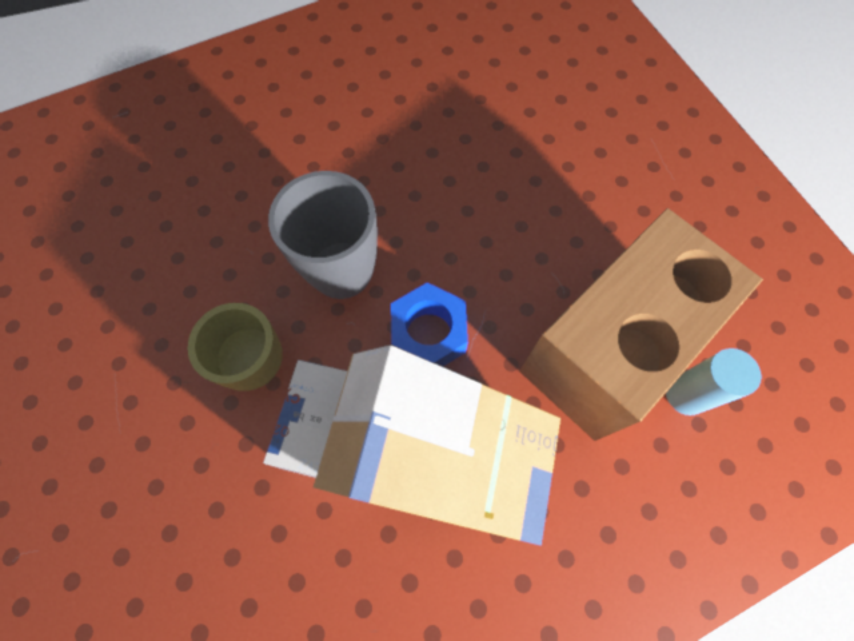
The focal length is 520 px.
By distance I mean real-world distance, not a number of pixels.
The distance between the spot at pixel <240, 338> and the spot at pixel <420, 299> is 0.10 m.
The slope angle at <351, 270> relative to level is 85 degrees.
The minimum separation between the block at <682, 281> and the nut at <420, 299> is 0.03 m.
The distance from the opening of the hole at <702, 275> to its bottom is 0.03 m.
